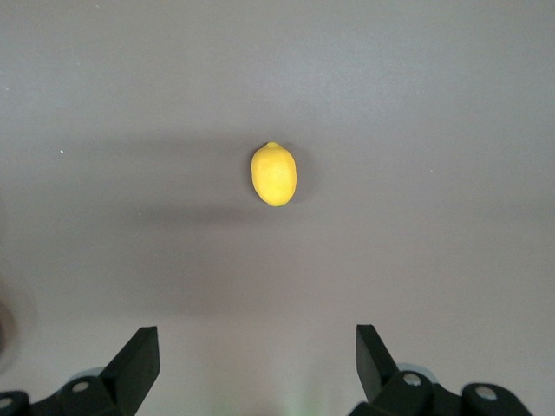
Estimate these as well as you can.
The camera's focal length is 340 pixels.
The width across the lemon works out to 6.2 centimetres.
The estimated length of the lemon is 8.8 centimetres.
